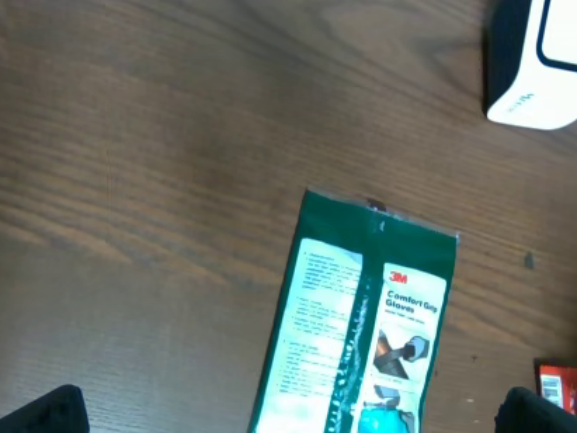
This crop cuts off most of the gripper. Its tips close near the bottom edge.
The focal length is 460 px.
Check: the barcode near (552, 383) lies to the left of the end effector? Answer yes or no. No.
how far in front of the tool tip is the barcode near (552, 383), along the approach
Reply in plain English. 9.3 inches forward.
